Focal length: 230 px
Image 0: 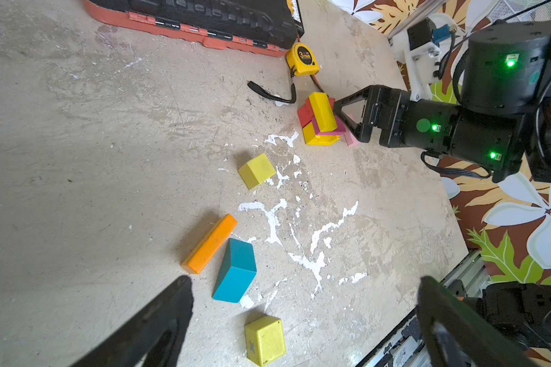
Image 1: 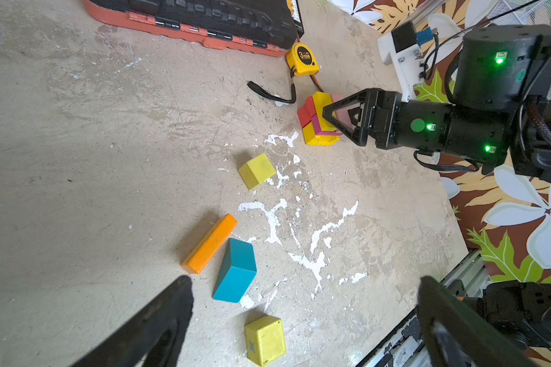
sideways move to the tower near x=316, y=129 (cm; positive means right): 2
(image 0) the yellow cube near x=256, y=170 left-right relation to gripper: left
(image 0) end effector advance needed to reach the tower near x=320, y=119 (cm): 28
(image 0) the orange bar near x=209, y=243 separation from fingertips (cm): 16
